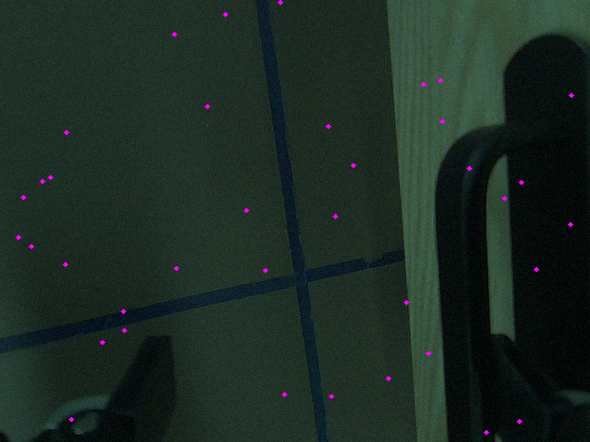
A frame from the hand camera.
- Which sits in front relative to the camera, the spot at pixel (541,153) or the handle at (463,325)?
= handle at (463,325)
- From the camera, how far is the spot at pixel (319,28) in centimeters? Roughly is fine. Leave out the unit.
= 37
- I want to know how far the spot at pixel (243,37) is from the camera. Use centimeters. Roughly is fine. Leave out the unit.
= 35
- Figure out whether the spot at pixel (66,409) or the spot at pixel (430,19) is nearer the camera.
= spot at pixel (430,19)
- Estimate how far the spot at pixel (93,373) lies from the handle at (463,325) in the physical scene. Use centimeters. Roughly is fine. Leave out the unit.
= 29
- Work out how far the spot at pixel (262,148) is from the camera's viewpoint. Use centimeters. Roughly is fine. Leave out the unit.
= 37
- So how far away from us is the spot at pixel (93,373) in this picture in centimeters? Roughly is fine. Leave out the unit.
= 35
